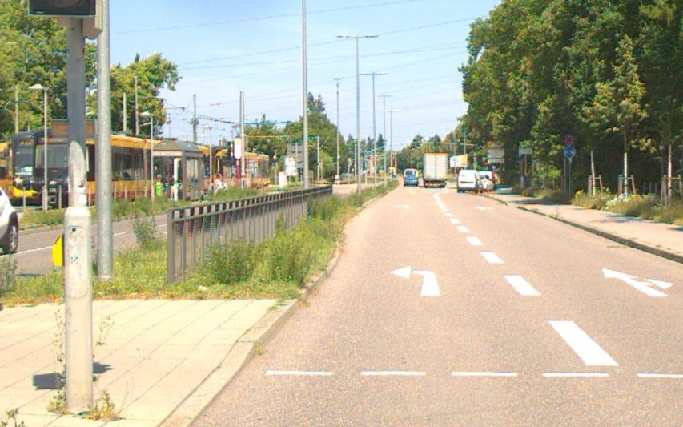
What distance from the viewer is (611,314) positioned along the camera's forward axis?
13772 millimetres

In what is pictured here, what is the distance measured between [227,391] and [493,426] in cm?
208

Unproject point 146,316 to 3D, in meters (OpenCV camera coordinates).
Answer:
(-1.89, 0.95, 12.80)

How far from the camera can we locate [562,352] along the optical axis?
1091 centimetres

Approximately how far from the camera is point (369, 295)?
16.2 m

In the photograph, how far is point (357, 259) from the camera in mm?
22988

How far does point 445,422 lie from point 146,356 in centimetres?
320

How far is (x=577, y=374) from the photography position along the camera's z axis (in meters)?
9.76

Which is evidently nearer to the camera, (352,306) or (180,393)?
(180,393)

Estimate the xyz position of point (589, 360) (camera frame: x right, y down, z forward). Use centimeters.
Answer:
(201, 114, 1039)

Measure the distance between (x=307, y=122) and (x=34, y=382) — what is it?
108ft

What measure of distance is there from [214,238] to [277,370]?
828cm

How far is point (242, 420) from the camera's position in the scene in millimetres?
8018

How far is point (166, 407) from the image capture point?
8.27m

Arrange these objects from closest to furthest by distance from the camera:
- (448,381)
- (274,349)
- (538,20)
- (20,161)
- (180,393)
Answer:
(180,393), (448,381), (274,349), (20,161), (538,20)

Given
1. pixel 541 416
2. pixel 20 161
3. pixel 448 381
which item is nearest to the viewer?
pixel 541 416

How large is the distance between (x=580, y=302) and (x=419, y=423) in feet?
25.2

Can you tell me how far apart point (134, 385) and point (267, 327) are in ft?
10.0

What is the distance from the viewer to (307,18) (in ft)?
137

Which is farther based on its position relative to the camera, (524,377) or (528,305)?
(528,305)

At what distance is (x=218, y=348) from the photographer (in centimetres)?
1060

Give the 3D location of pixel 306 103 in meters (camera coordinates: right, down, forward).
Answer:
(-1.12, -3.37, 41.82)

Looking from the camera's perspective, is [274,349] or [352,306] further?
[352,306]
